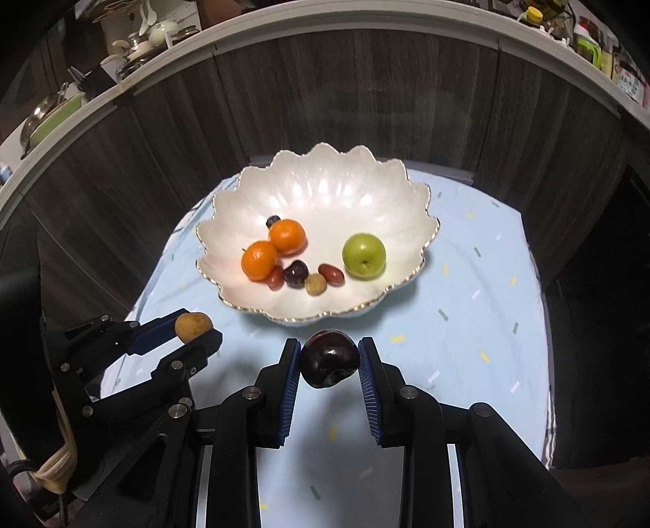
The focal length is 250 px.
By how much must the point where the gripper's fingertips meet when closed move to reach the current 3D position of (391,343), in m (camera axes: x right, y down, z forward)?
(0.063, 0.029, 0.115)

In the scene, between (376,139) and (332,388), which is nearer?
(332,388)

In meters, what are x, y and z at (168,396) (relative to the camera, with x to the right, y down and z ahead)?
(-0.081, 0.059, 0.097)

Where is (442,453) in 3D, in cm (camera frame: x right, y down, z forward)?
(3.0, 4.5, 4.9)

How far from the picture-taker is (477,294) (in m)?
0.258

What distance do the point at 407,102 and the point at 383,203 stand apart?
269 mm

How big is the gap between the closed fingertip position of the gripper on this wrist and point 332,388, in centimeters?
11.8

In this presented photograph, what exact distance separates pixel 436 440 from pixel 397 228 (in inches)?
11.07

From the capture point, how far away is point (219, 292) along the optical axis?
22.5cm

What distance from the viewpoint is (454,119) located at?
0.385 metres

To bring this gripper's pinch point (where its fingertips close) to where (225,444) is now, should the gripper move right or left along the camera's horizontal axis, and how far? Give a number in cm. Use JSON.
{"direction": "left", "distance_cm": 3.0}

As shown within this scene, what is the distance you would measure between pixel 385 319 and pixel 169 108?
29.85 inches

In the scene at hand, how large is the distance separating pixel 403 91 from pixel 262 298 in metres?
0.457

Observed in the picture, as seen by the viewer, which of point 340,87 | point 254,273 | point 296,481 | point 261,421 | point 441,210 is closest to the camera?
point 261,421

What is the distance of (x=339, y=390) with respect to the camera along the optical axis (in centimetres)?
22.4

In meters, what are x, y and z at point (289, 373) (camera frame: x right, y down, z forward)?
(-0.015, 0.037, 0.093)

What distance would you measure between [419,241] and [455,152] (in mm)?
357

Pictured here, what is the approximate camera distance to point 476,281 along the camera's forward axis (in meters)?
0.268

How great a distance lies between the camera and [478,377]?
0.206 m

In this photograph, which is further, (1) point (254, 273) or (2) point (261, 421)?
(1) point (254, 273)

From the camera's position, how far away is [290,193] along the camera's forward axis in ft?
1.189

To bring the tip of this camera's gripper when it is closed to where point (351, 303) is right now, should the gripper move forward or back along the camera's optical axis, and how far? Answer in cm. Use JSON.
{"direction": "forward", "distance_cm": 12.8}

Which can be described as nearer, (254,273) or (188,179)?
(254,273)

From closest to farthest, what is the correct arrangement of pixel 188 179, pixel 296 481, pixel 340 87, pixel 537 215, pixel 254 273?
pixel 296 481 → pixel 254 273 → pixel 340 87 → pixel 537 215 → pixel 188 179

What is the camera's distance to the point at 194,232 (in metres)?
0.364

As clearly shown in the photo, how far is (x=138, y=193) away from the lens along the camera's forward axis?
621 millimetres

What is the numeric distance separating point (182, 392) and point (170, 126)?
0.772 meters
